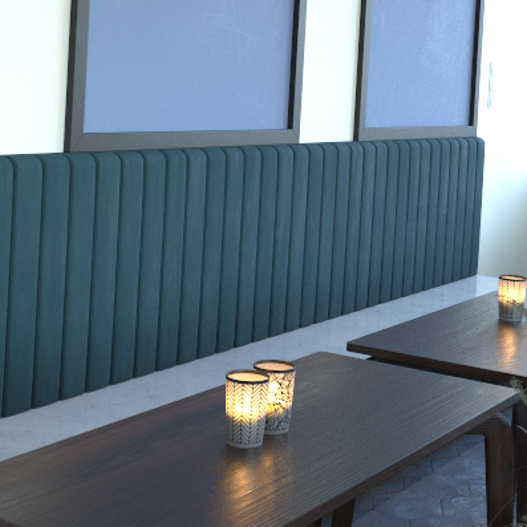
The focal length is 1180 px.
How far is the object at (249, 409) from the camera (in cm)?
207.3
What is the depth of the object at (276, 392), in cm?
215.8
